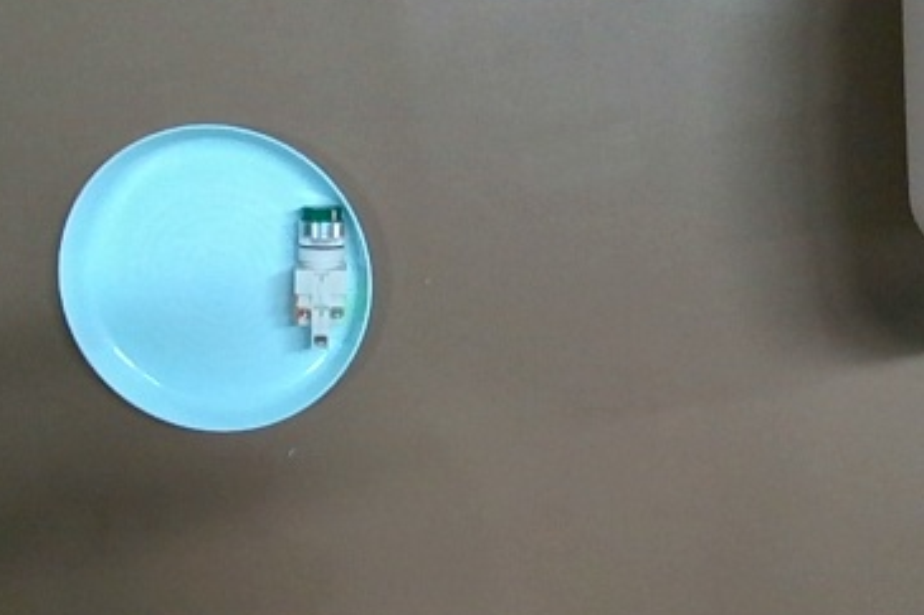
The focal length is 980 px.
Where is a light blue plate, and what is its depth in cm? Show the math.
Pixel: (181, 226)
Edge pixels: (59, 278), (370, 278)
Span in pixels = 370 - 59 = 311 px
Actual span ≈ 18.6 cm
Depth = focal length * actual span / span in pixels = 980 * 18.6 / 311 = 58.6 cm
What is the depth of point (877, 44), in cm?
56.0
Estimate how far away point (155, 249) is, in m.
0.588
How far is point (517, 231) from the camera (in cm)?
59.0
